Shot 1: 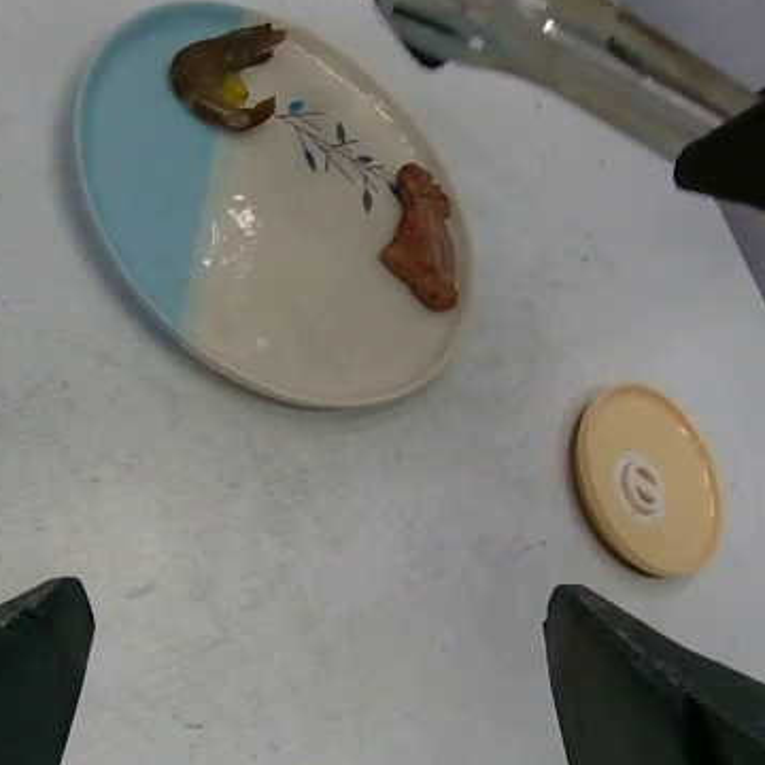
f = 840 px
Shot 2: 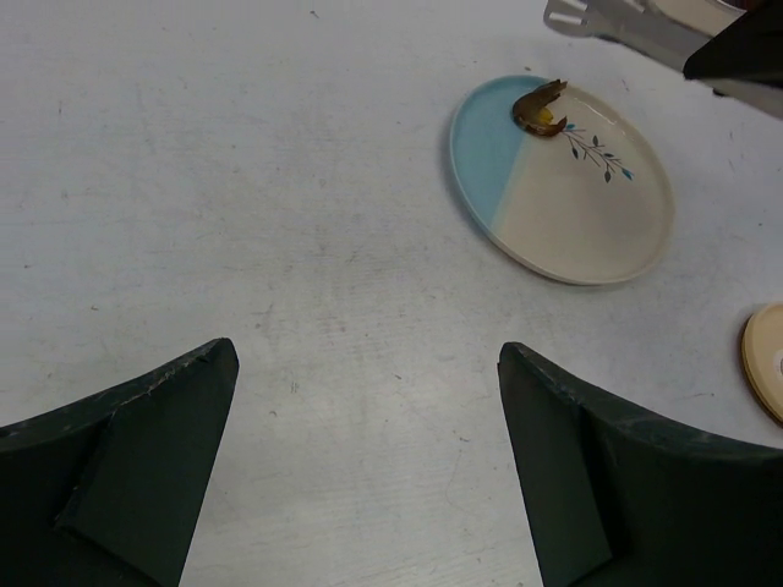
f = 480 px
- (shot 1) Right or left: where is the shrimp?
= left
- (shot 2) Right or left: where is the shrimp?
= right
